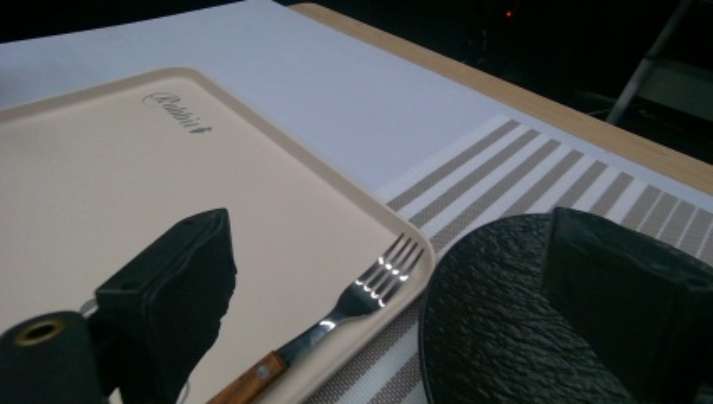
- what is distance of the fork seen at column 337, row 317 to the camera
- 8.3 inches.
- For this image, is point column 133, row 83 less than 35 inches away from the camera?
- Yep.
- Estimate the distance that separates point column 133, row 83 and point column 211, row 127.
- 4.9 inches.
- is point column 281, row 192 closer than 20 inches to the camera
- Yep.
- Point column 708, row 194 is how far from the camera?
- 12.5 inches.
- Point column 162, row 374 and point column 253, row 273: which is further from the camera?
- Point column 253, row 273.
